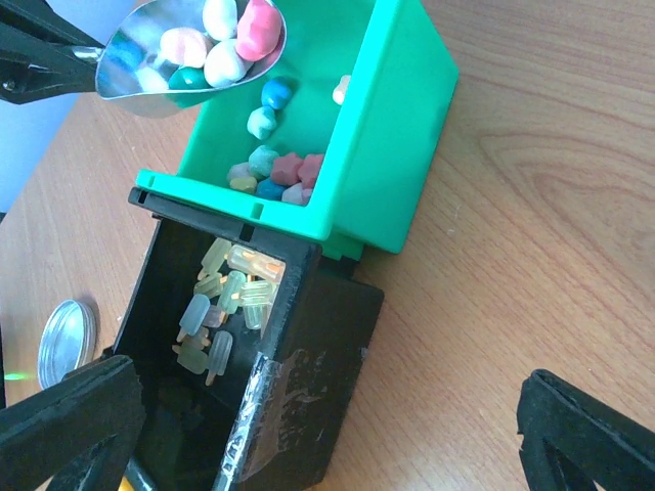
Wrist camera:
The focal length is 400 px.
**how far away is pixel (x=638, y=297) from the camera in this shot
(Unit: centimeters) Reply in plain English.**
The depth of pixel (x=638, y=297) is 14.6 cm.

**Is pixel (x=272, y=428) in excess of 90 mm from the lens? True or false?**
True.

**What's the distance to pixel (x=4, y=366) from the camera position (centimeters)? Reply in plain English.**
The range from the camera to pixel (x=4, y=366) is 46.7 cm.

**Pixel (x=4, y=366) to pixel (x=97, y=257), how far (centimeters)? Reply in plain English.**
The distance of pixel (x=4, y=366) from pixel (x=97, y=257) is about 21.1 cm.

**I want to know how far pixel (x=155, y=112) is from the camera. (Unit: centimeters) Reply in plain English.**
In this image, the depth of pixel (x=155, y=112) is roughly 20.3 cm.

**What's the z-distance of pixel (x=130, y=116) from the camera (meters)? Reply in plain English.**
The camera is separated from pixel (x=130, y=116) by 0.434 m.

